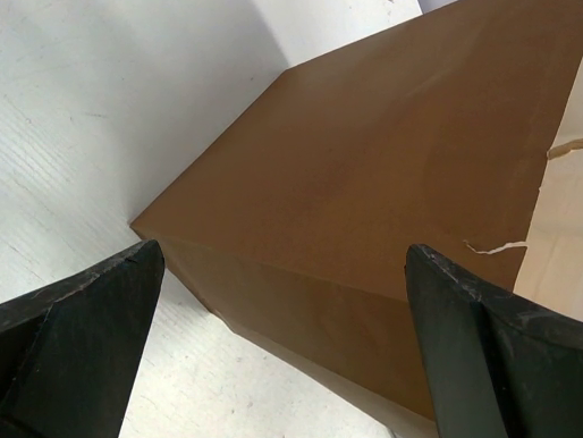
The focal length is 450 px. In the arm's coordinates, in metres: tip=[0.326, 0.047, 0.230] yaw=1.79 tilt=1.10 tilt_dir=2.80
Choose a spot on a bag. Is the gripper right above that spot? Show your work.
Bag: pixel (413, 135)
Where the gripper would land: (64, 220)
Error right in the image ≈ 0.093 m
Error up in the image ≈ 0.047 m
Image right, in the arm's axes = (cos(yaw), sin(yaw)) = (cos(1.79), sin(1.79)) = (-0.217, 0.976)
Image up, in the arm's axes = (-sin(yaw), cos(yaw)) = (-0.976, -0.217)
Move = error right * image right + error up * image up = 0.093 * (-0.217, 0.976) + 0.047 * (-0.976, -0.217) = (-0.066, 0.081) m
New position = tip + move = (0.326, 0.047) + (-0.066, 0.081) = (0.260, 0.128) m
Distance to move = sqrt((-0.066)^2 + 0.081^2) = 0.104 m
Lined up (within 0.02 m)? 0.104 >= 0.02, so no
